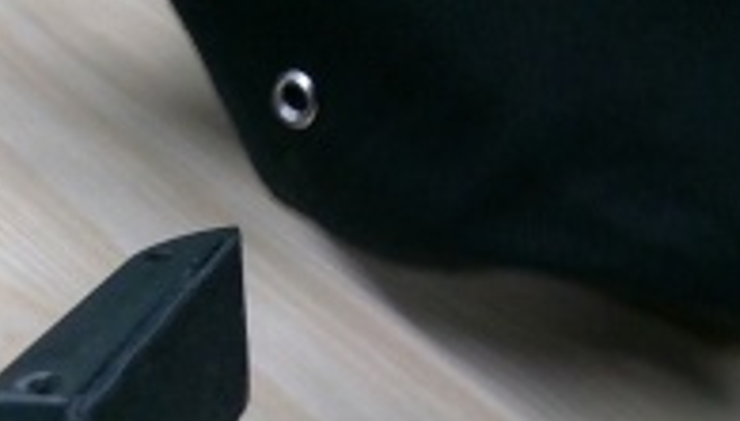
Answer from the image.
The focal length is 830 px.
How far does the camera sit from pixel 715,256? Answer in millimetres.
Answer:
About 139 millimetres.
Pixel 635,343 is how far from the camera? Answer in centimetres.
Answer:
About 18.6 centimetres.
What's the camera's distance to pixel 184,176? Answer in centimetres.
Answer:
About 26.4 centimetres.
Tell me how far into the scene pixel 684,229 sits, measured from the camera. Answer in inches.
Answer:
About 5.5 inches.
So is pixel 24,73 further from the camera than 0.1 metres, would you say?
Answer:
Yes.
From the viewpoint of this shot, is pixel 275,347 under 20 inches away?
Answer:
Yes.
